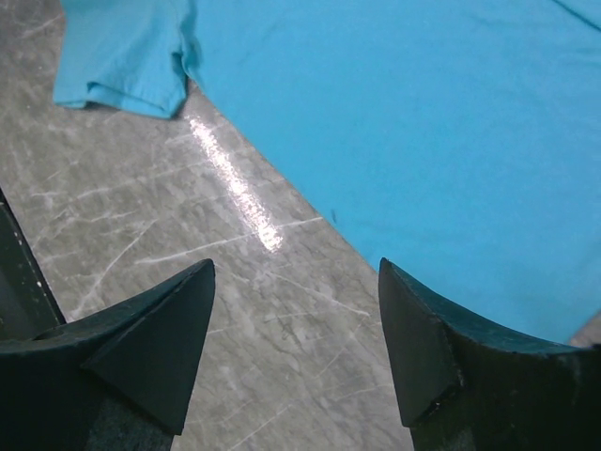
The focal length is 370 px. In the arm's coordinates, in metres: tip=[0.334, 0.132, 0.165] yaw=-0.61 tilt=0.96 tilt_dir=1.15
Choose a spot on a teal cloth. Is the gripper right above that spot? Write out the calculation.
Teal cloth: at (435, 124)
Where the gripper would land: (353, 258)
Error right in the picture ≈ 0.065 m
Error up in the picture ≈ 0.104 m
Picture right, in the arm's axes = (cos(yaw), sin(yaw)) = (cos(-0.61), sin(-0.61)) = (0.820, -0.573)
Picture up, in the arm's axes = (-sin(yaw), cos(yaw)) = (0.573, 0.820)
Move = error right · picture right + error up · picture up = 0.065 · (0.820, -0.573) + 0.104 · (0.573, 0.820) = (0.113, 0.048) m
New position = tip + move = (0.334, 0.132) + (0.113, 0.048) = (0.447, 0.180) m
Distance to move = √(0.113² + 0.048²) = 0.123 m
Lined up (within 0.02 m)? 0.123 ≥ 0.02, so no
